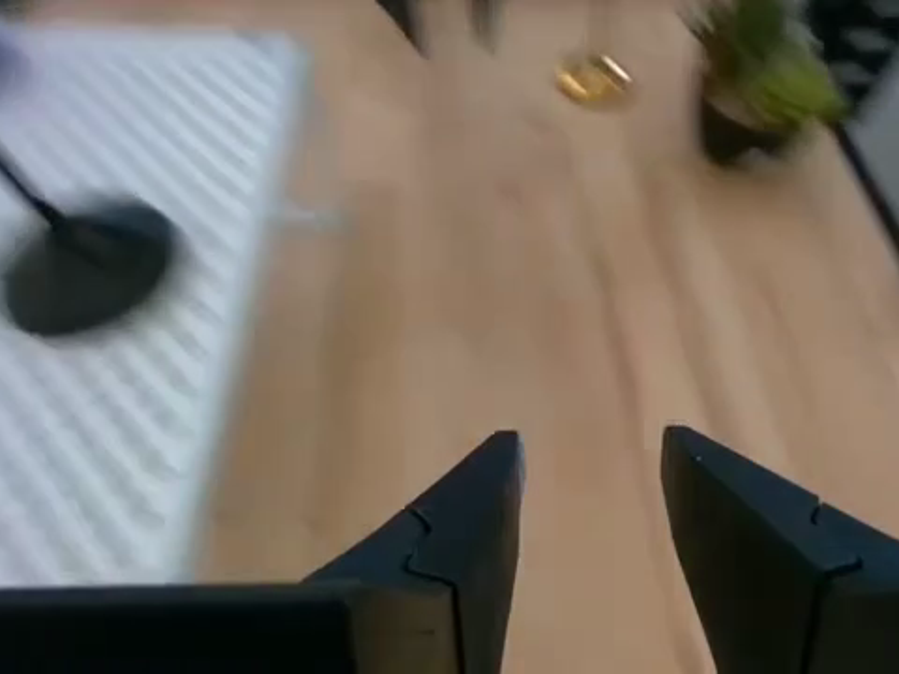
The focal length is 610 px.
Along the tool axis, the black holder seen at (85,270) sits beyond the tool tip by 12.3 cm.
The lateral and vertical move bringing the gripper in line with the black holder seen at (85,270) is 17.6 cm left and 0.4 cm up.
